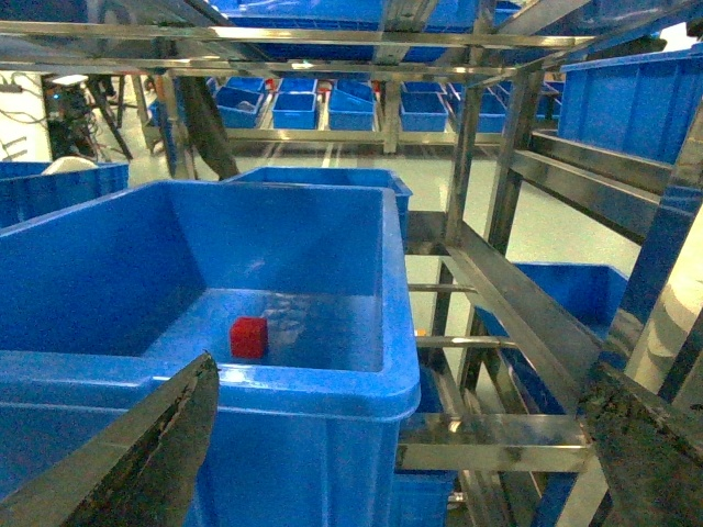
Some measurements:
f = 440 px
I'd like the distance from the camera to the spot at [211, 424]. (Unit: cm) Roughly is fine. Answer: 9 centimetres
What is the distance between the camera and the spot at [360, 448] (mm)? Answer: 214 millimetres
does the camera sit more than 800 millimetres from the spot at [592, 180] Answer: no
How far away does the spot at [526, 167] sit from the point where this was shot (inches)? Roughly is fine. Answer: 35 inches
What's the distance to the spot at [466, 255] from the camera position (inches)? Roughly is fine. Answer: 40 inches
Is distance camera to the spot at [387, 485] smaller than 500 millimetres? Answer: yes
